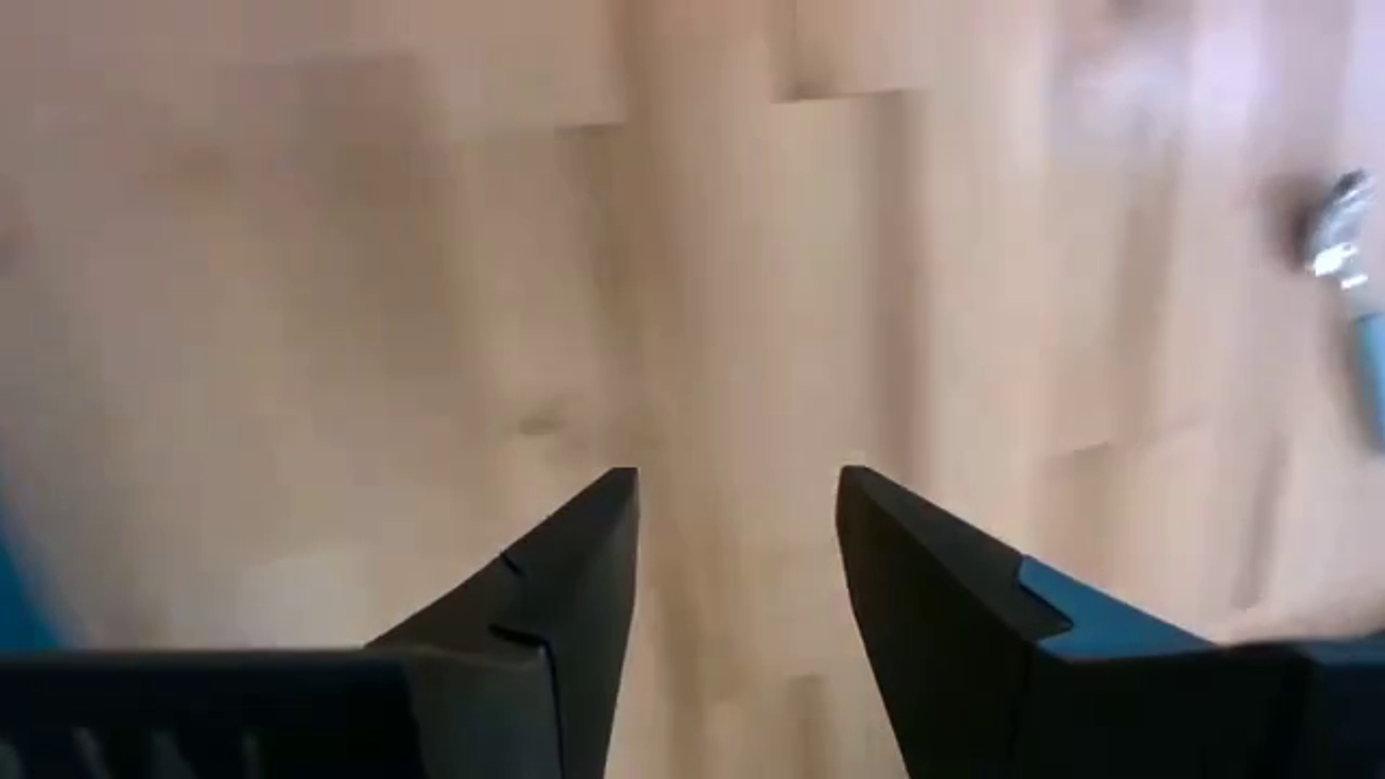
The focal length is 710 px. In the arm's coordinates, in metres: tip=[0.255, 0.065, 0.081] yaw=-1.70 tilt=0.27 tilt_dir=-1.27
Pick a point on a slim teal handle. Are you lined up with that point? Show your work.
Slim teal handle: at (1373, 321)
Spot straight below the gripper: (646, 372)
Gap right in the image ≈ 0.307 m
Gap up in the image ≈ 0.000 m
Image right, in the arm's axes = (cos(yaw), sin(yaw)) = (cos(-1.70), sin(-1.70)) = (-0.129, -0.992)
Image up, in the arm's axes = (-sin(yaw), cos(yaw)) = (0.992, -0.129)
Move = gap right · image right + gap up · image up = 0.307 · (-0.129, -0.992) + 0.000 · (0.992, -0.129) = (-0.040, -0.305) m
Goal = tip + move = (0.255, 0.065) + (-0.040, -0.305) = (0.215, -0.240) m
Length of the move = √((-0.040)² + (-0.305)²) = 0.308 m
Lined up (within 0.02 m)? 0.308 ≥ 0.02, so no
